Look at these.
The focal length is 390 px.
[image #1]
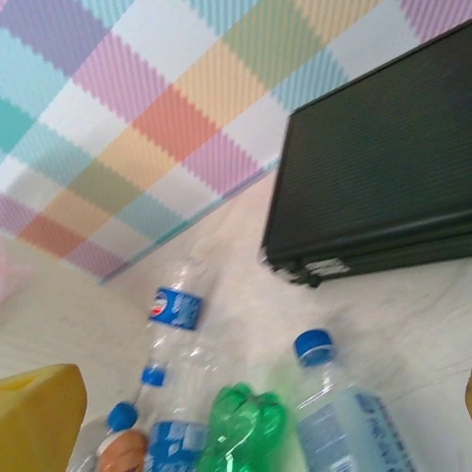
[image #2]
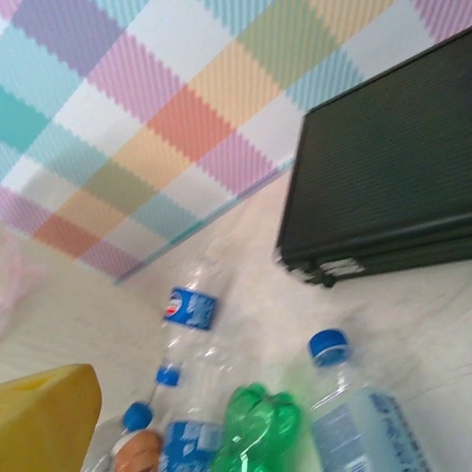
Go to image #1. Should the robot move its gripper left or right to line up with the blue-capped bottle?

right

